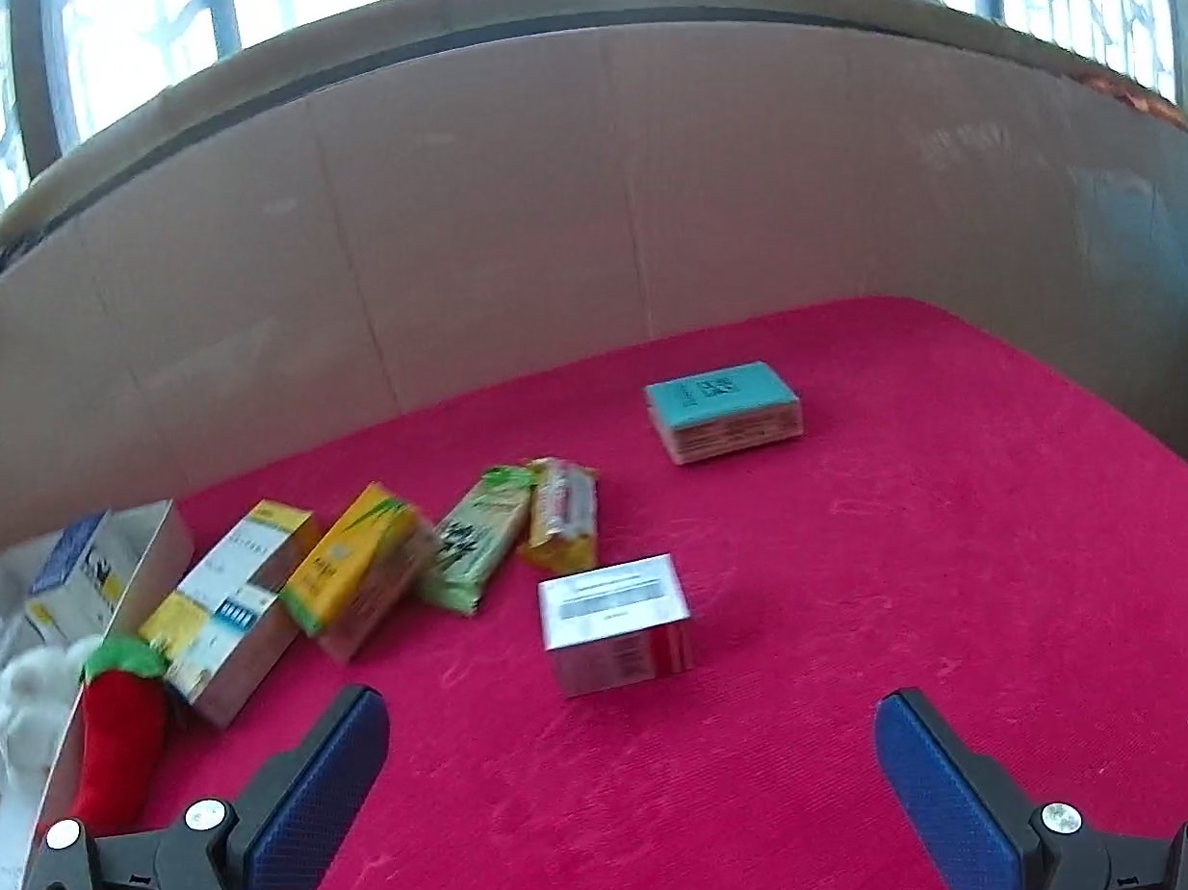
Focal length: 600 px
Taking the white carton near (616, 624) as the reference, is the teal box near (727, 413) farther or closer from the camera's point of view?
Farther.

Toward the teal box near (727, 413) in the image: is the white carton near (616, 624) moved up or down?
Up.

